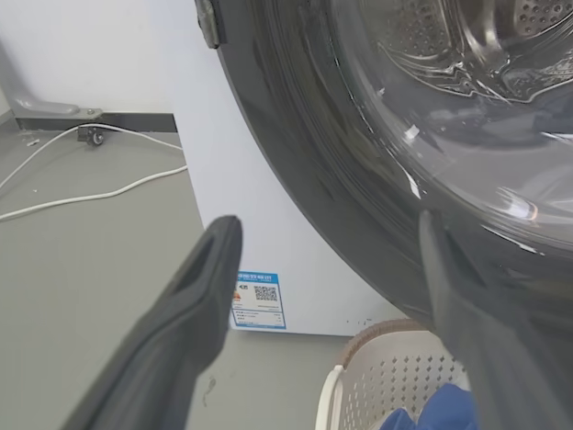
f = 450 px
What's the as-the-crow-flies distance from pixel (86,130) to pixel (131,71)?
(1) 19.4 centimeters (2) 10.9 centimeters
(1)
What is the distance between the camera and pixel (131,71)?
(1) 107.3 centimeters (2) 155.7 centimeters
(1)
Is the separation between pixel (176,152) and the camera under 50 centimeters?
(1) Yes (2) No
(2)
